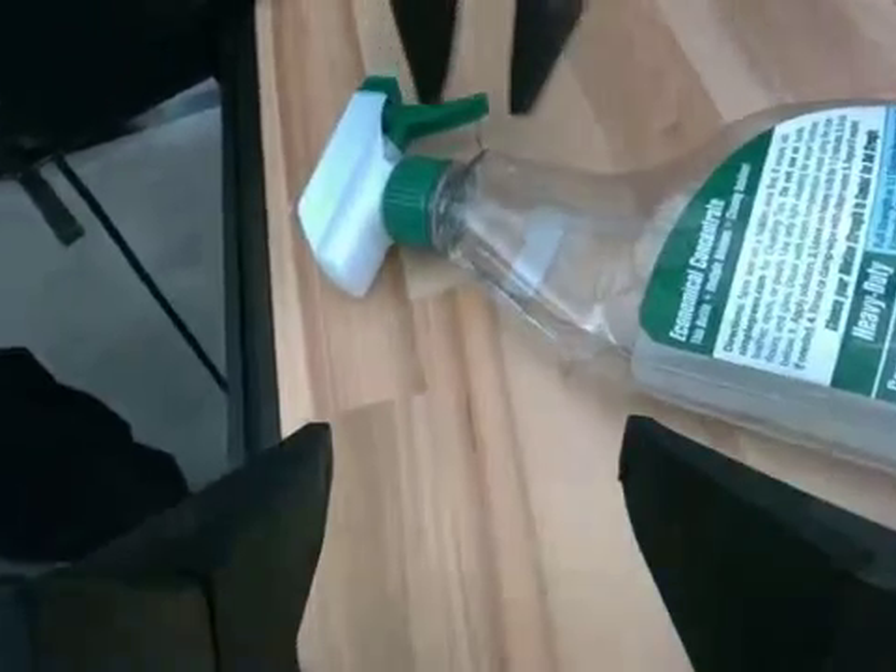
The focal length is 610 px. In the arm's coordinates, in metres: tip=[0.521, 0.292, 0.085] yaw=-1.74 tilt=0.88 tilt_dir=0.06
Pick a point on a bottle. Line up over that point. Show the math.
Bottle: pixel (777, 267)
Where the gripper would land: (524, 527)
Offset right in the image ~ 0.072 m
Offset up in the image ~ 0.053 m
Image right, in the arm's axes = (cos(yaw), sin(yaw)) = (cos(-1.74), sin(-1.74)) = (-0.168, -0.986)
Image up, in the arm's axes = (-sin(yaw), cos(yaw)) = (0.986, -0.168)
Move = offset right * image right + offset up * image up = 0.072 * (-0.168, -0.986) + 0.053 * (0.986, -0.168) = (0.040, -0.080) m
New position = tip + move = (0.521, 0.292) + (0.040, -0.080) = (0.561, 0.212) m
Length of the move = sqrt(0.040**2 + (-0.080)**2) = 0.089 m
Lined up before moving (within 0.02 m)? 0.089 >= 0.02, so no
